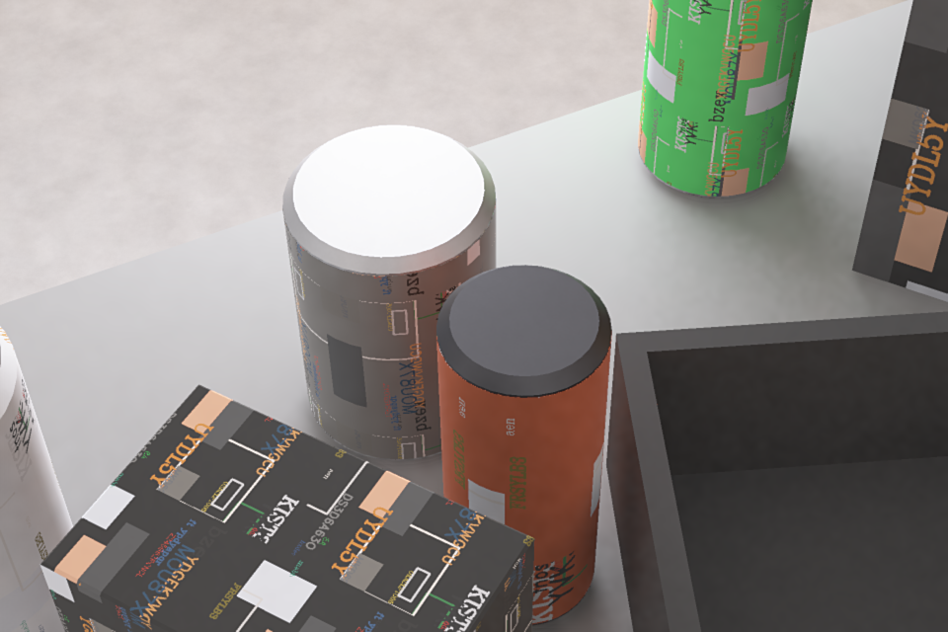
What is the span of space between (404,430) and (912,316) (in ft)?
0.61

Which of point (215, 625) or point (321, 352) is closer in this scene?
point (215, 625)

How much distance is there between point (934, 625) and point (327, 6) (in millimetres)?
1875

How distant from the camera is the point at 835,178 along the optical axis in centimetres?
72.9

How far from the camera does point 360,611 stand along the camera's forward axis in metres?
0.38

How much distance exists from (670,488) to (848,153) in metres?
0.27

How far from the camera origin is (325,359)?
59.3 centimetres

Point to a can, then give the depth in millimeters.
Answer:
[383,277], 548 millimeters

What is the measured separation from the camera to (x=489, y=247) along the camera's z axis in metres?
0.57

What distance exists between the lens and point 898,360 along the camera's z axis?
1.894 ft

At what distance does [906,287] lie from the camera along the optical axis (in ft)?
2.24

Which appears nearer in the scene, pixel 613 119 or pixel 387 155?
pixel 387 155

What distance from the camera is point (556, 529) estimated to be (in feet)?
1.75

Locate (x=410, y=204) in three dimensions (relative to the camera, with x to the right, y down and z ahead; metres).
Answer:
(-0.022, -0.038, 0.563)

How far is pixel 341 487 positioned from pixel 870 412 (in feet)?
0.86

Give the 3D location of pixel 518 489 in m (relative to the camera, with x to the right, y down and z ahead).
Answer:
(0.014, 0.054, 0.514)

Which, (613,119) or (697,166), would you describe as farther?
(613,119)

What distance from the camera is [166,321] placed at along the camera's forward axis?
26.65 inches
